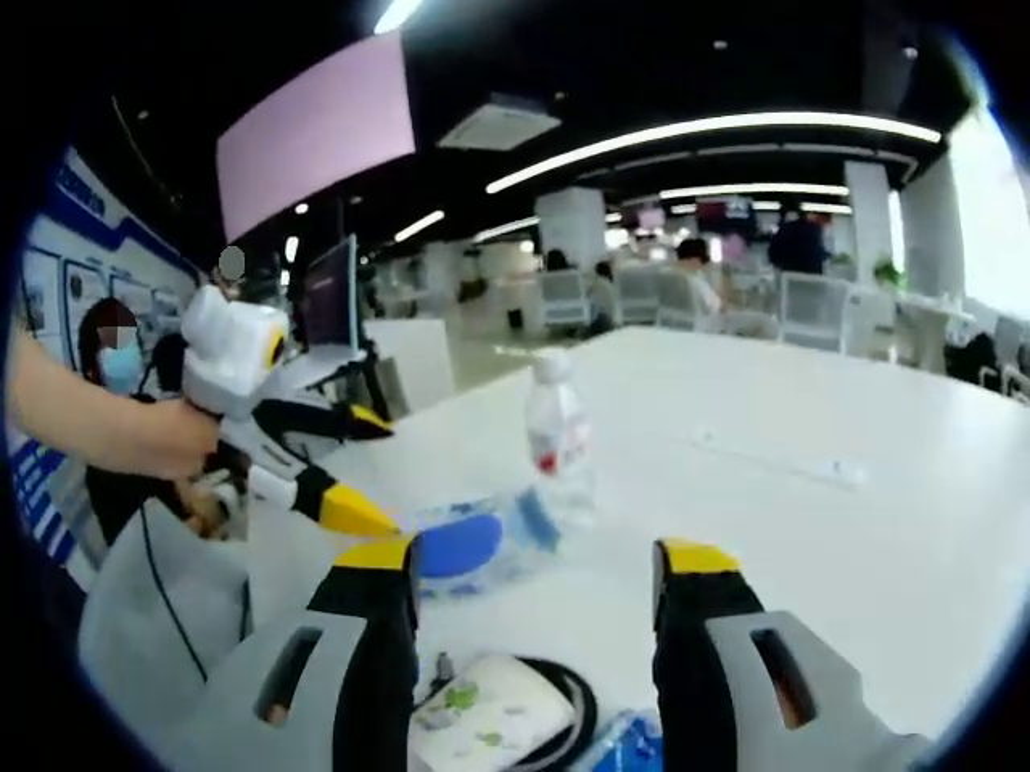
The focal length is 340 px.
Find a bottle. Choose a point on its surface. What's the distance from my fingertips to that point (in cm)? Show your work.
Where the fingertips would meet: pixel (560, 531), depth ≈ 12.8 cm
Bottle: pixel (556, 418), depth ≈ 29.7 cm
Forward = object depth − fingertip depth = 29.7 − 12.8 = 16.9 cm
Right of the fingertips ≈ 1.0 cm
Down from the fingertips ≈ -3.3 cm
Straight-line distance = √(forward² + right² + down²) = √(16.9² + 1.0² + (-3.3)²) = 17.2 cm
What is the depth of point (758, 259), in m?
2.529
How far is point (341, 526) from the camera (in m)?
0.166
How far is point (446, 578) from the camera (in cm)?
27.5
